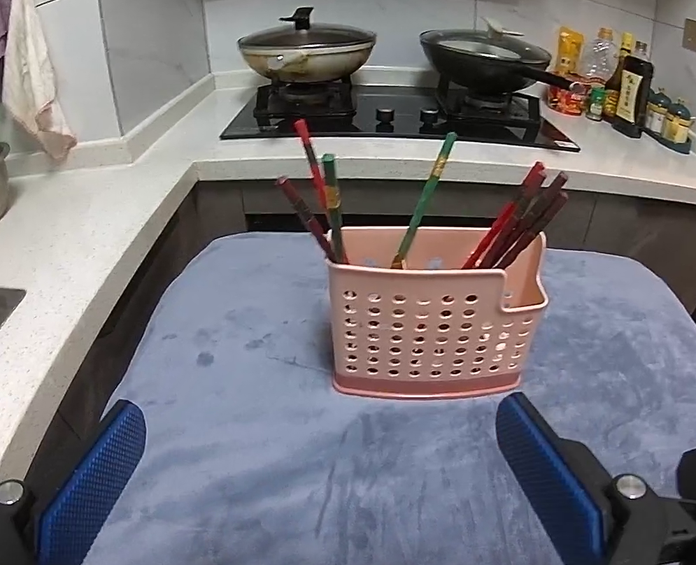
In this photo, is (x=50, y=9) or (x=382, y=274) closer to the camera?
(x=382, y=274)

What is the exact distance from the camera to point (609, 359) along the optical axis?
1.344 feet

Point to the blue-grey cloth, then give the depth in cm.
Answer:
(289, 490), 31.5 cm

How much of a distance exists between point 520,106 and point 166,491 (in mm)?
1065

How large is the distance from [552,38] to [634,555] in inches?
55.37

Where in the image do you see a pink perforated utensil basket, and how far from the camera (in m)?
(434, 333), 0.346 m

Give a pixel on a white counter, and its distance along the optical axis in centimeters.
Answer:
(52, 245), 50.8 centimeters

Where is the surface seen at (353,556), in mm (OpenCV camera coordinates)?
(8, 202, 271)

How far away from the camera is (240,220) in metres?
0.81

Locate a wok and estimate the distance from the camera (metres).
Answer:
[485, 60], 0.792 metres

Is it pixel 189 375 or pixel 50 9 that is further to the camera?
pixel 50 9

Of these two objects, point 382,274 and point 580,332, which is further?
point 580,332

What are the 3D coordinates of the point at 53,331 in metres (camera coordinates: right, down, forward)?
(-0.312, 0.055, 0.379)

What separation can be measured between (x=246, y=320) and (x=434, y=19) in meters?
1.05

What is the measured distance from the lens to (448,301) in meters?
0.33

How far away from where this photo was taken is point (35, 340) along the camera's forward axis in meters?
0.37

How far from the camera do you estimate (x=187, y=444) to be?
0.35 m

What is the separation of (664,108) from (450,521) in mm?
1243

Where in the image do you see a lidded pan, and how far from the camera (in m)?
(307, 53), 0.779 m

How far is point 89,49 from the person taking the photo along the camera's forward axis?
0.58 meters

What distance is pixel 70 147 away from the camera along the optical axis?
2.252 feet

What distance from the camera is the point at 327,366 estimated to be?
426 mm
